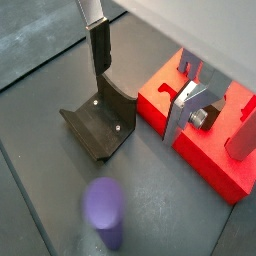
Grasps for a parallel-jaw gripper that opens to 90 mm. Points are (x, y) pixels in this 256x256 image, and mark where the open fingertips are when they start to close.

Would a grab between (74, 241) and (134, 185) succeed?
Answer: Yes

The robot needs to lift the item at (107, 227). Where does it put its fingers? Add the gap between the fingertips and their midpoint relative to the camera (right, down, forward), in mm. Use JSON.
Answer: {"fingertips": [[81, 229], [130, 198]], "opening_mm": 53, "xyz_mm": [-18, 64, 156]}

